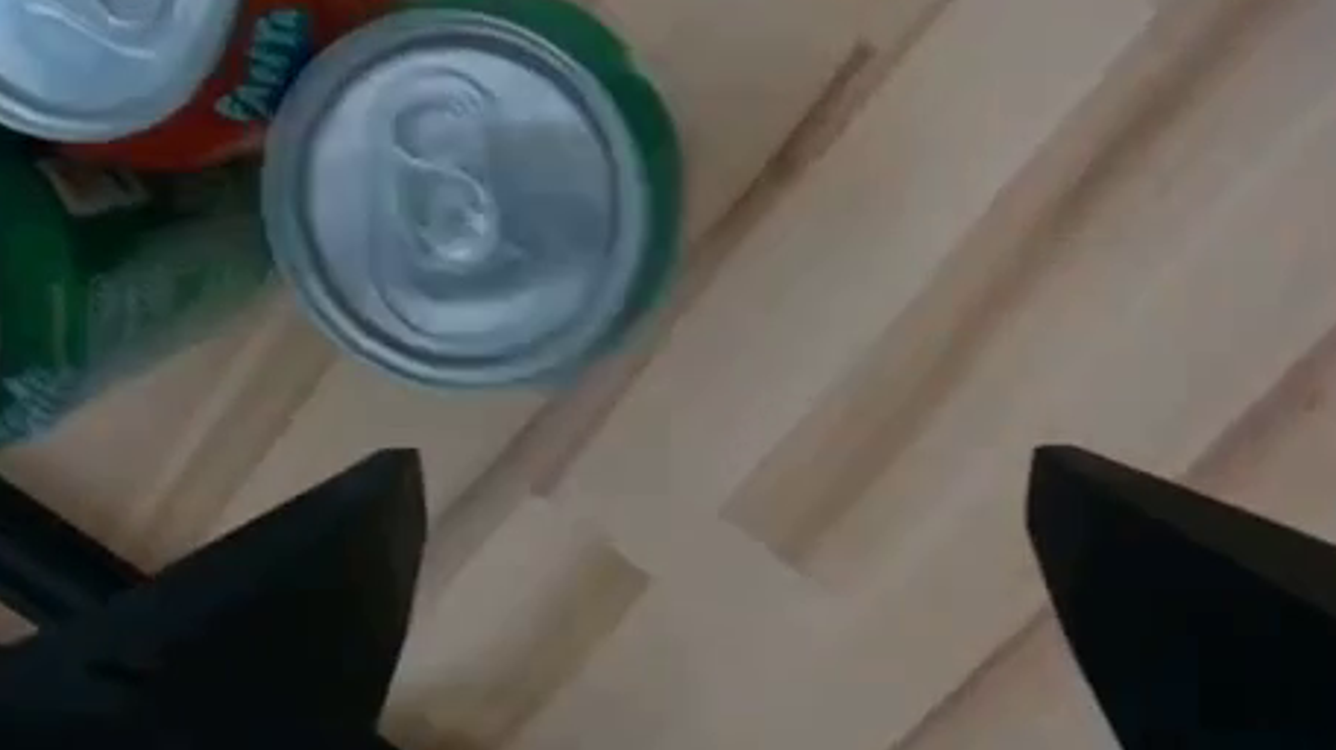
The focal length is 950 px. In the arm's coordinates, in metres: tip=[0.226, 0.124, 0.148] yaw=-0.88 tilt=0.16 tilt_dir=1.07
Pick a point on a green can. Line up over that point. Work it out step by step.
Green can: at (464, 188)
Spot straight below the gripper: (705, 289)
Offset right in the picture ≈ -0.036 m
Offset up in the picture ≈ 0.034 m
Picture right, in the arm's axes = (cos(yaw), sin(yaw)) = (cos(-0.88), sin(-0.88)) = (0.637, -0.771)
Picture up, in the arm's axes = (-sin(yaw), cos(yaw)) = (0.771, 0.637)
Move = offset right × picture right + offset up × picture up = -0.036 × (0.637, -0.771) + 0.034 × (0.771, 0.637) = (0.003, 0.049) m
Target = tip + move = (0.226, 0.124) + (0.003, 0.049) = (0.229, 0.173) m
Length of the move = √(0.003² + 0.049²) = 0.049 m
Lined up before the move (within 0.02 m)? 0.049 ≥ 0.02, so no
